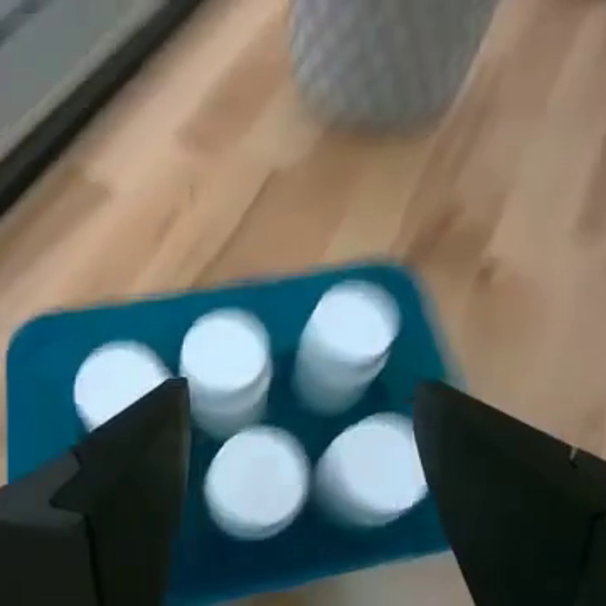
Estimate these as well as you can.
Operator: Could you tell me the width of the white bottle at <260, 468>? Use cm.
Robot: Somewhere near 3.8 cm.
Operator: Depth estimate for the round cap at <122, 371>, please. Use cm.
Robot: About 22.1 cm.
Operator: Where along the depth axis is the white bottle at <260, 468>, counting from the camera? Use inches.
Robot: 8.1 in from the camera.
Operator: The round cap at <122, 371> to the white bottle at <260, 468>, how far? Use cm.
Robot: They're about 6.8 cm apart.
